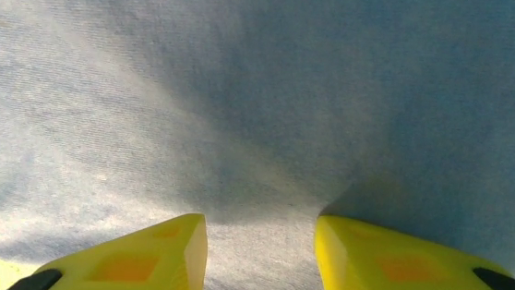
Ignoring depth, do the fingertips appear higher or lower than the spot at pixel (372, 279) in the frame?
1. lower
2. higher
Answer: 2. higher
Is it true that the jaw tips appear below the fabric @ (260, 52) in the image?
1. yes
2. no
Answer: 1. yes
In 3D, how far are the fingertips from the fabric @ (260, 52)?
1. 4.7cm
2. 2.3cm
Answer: 1. 4.7cm
